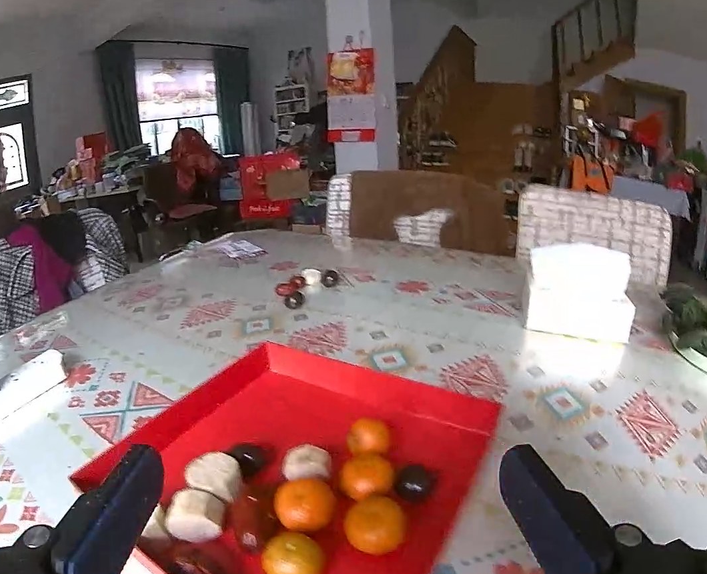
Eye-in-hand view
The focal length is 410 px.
**Question:** Which of the spot at (107, 199) and the white tissue box @ (577, 299) is at the front, depth-wise?
**Answer:** The white tissue box @ (577, 299)

**Question:** Of the spot at (537, 77) and the red tray @ (388, 393), is the latter farther from the camera?
**Answer:** No

**Question:** What's the depth to the spot at (189, 212)?
**Answer:** 330 cm

**Question:** Is the spot at (309, 66) more than 1100 cm from where the picture was taken?
**Answer:** No

